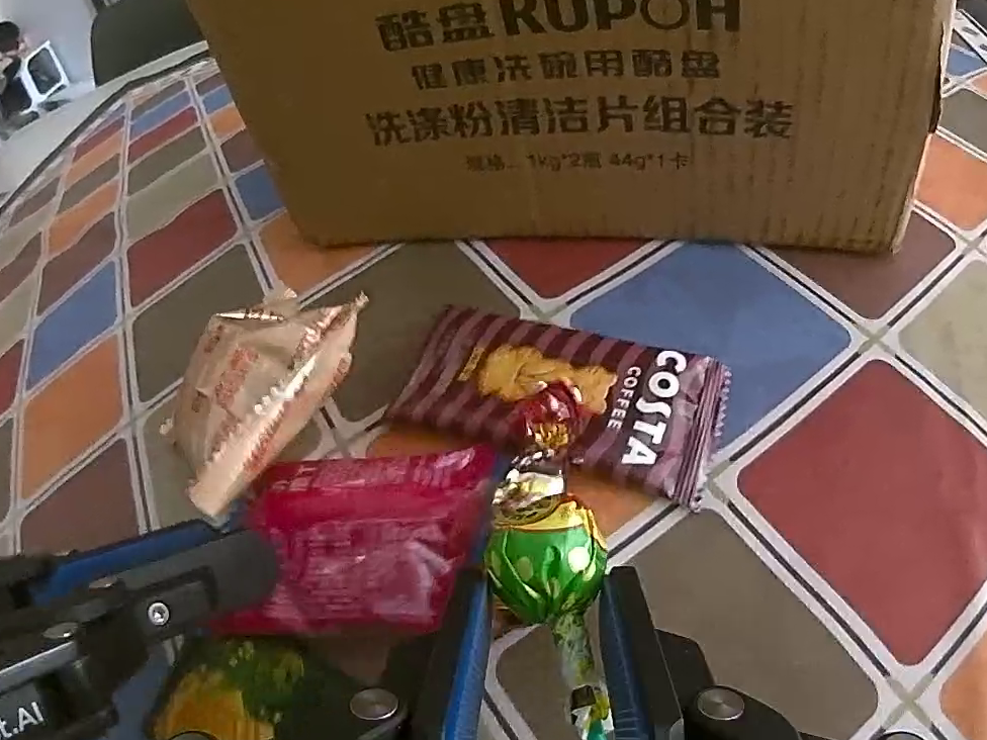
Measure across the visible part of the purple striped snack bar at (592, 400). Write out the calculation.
True span ≈ 9.1 cm
Opposite edges: (421, 350), (717, 437)
Span in the image = sqrt((717 - 421)^2 + (437 - 350)^2) = 309 px
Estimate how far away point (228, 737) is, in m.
0.122
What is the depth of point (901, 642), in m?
0.122
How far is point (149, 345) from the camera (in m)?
0.234
